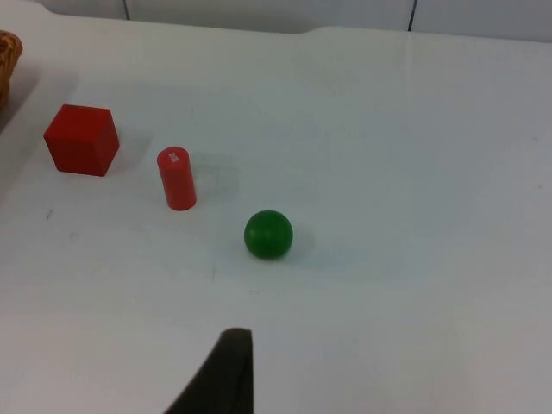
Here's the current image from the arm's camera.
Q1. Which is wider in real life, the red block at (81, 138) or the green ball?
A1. the red block

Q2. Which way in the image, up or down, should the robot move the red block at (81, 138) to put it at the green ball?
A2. down

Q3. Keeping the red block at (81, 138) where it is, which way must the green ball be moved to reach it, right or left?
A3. left

